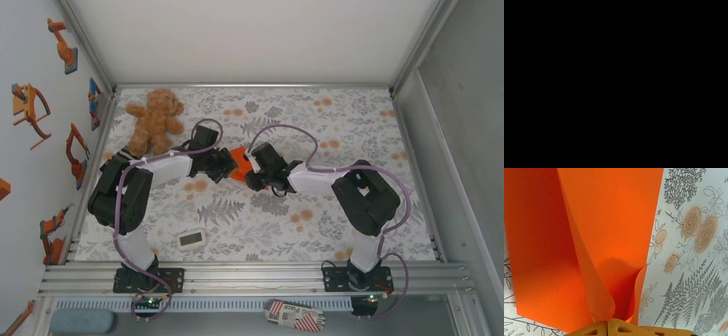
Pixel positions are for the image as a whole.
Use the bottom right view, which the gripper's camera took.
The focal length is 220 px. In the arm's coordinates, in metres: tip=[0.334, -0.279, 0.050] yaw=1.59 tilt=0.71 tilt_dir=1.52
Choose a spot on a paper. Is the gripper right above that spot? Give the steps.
Paper: at (595, 201)
Going straight down, the gripper lands at: (565, 291)
Gap right in the picture: about 0.024 m
Gap up in the picture: about 0.045 m
Picture right, in the arm's axes = (cos(yaw), sin(yaw)) = (cos(1.59), sin(1.59)) = (-0.019, 1.000)
Picture up, in the arm's axes = (-sin(yaw), cos(yaw)) = (-1.000, -0.019)
Move = gap right * picture right + gap up * picture up = 0.024 * (-0.019, 1.000) + 0.045 * (-1.000, -0.019) = (-0.045, 0.023) m
Goal = tip + move = (0.334, -0.279) + (-0.045, 0.023) = (0.289, -0.256) m
Length of the move = sqrt((-0.045)^2 + 0.023^2) = 0.051 m
Lined up (within 0.02 m)? 0.051 >= 0.02, so no
